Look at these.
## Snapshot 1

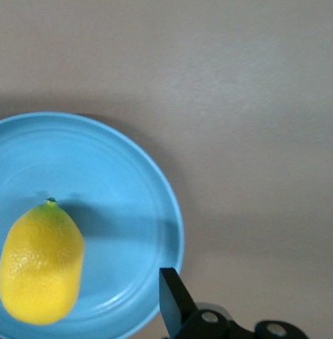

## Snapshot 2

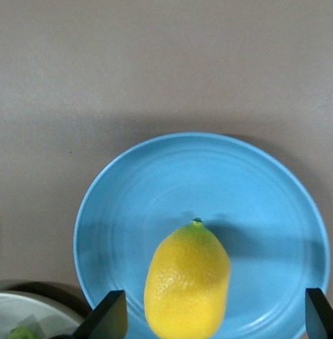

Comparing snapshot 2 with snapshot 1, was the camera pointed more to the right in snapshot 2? No.
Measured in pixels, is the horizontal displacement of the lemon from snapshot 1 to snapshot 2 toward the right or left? Right.
